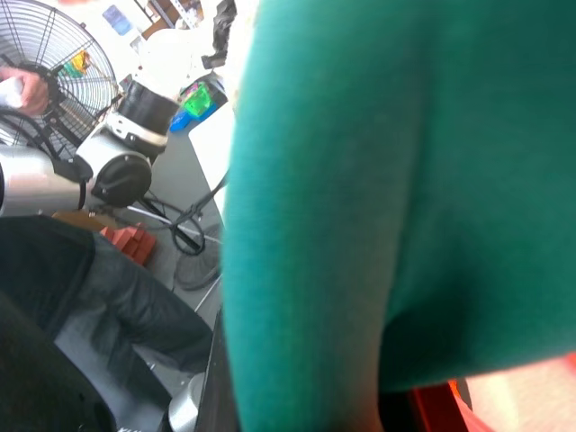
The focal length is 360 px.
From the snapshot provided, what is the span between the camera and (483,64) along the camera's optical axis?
5.4 cm

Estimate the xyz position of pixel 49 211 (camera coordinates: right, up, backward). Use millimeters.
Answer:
(-234, 4, -351)

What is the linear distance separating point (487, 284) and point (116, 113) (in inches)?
16.00

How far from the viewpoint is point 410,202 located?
5.9 cm

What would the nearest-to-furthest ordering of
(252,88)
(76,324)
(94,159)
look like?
(252,88) → (94,159) → (76,324)

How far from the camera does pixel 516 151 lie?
0.055m

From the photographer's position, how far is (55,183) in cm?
34.2

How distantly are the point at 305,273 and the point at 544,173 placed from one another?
4.1 centimetres

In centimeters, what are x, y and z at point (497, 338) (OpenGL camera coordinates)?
(3.9, -2.2, -6.4)

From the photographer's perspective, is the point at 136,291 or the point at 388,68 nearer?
the point at 388,68

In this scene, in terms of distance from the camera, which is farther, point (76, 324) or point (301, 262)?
point (76, 324)

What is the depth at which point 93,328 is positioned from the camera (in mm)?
645

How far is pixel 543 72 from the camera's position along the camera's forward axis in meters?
0.053

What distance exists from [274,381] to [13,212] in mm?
377

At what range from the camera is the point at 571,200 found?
55 millimetres

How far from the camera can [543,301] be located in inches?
2.37

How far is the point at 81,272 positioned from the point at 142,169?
0.372 m

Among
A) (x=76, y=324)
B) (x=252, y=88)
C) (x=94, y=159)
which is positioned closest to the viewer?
(x=252, y=88)

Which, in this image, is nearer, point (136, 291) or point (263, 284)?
point (263, 284)

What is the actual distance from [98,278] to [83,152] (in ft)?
1.290

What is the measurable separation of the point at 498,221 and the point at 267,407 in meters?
0.047

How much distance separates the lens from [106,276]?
69.2cm

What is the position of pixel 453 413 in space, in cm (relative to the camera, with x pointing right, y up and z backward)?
(2.9, -3.4, -6.0)
